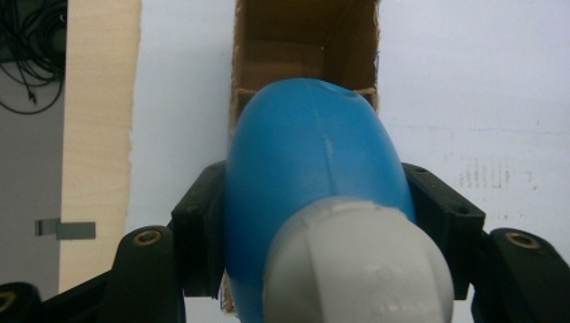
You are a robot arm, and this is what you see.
Q: Could you tell me how far apart the spot at (x=245, y=190) and the spot at (x=145, y=210) really are? Round it. Spell it out.
A: Thirty-one centimetres.
Q: Could you tell me how far apart the spot at (x=428, y=12) and the spot at (x=429, y=120) really are? Round it. Spell it out.
A: Fourteen centimetres.
Q: Could you tell me how far apart the spot at (x=475, y=65) and the spot at (x=524, y=132) really are? Round it. Spell it out.
A: Eleven centimetres.
